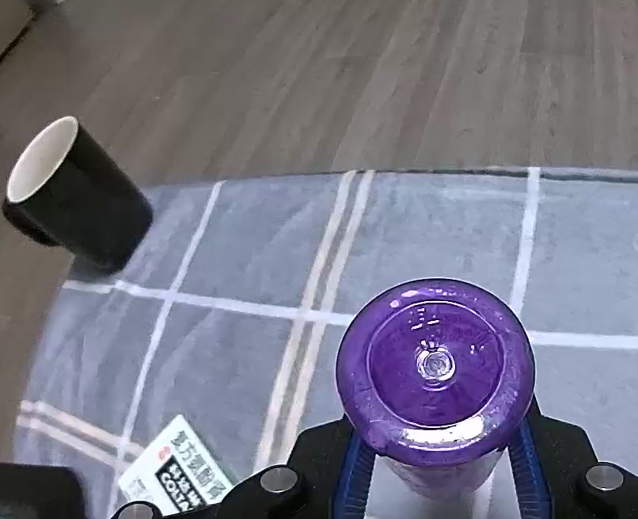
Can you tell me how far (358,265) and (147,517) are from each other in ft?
0.826

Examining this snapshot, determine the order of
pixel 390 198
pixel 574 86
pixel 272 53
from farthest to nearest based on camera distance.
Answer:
1. pixel 272 53
2. pixel 574 86
3. pixel 390 198

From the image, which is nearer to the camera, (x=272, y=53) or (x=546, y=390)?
(x=546, y=390)

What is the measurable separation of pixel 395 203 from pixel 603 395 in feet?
0.603

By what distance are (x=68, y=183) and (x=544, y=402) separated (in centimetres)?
34.9

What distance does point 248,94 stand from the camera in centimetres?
87.3

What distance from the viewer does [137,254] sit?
400mm

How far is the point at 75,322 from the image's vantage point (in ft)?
1.283

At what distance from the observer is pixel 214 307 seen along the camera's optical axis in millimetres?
345

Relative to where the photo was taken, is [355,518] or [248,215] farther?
[248,215]

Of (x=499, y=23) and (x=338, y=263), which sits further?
(x=499, y=23)

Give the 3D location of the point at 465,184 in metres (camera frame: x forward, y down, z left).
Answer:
(0.314, -0.051, -0.097)

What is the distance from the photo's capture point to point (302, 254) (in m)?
0.337

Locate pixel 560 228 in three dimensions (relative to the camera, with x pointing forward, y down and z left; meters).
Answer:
(0.273, -0.020, -0.147)

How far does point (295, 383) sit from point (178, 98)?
2.757 ft

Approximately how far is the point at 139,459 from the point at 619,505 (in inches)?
11.70

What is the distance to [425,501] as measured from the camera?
0.229 m

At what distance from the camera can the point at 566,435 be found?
8.2cm

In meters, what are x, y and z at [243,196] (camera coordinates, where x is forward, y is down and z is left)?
(0.385, -0.049, 0.061)

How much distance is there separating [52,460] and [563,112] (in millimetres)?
724

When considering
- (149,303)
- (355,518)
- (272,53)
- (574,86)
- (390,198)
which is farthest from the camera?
(272,53)

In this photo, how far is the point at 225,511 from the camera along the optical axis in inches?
2.92

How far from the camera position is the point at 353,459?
0.287 feet
